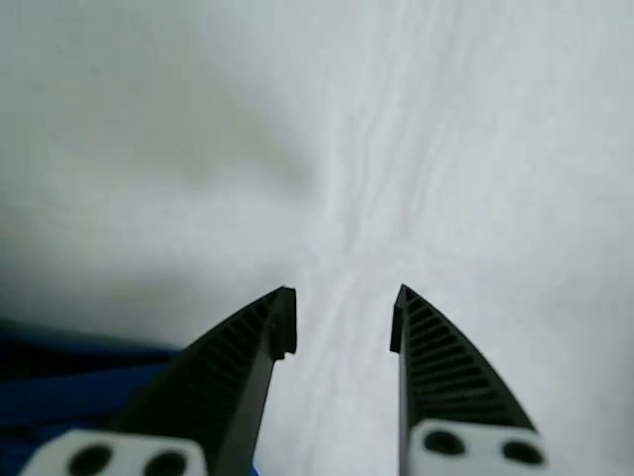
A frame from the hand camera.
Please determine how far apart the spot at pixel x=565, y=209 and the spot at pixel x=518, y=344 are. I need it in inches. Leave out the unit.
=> 2.3
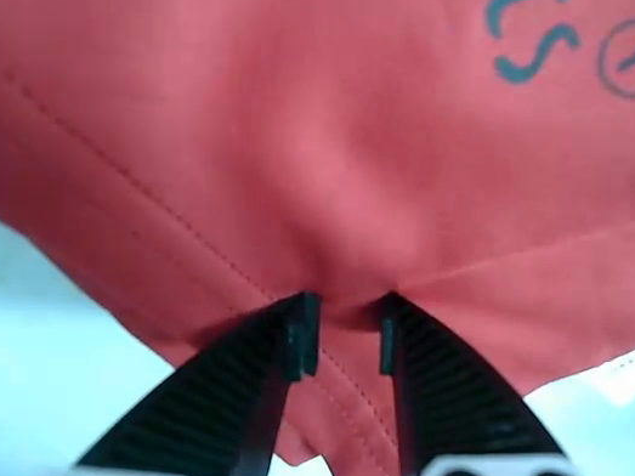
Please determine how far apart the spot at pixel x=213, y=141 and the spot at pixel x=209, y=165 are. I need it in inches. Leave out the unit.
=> 0.2
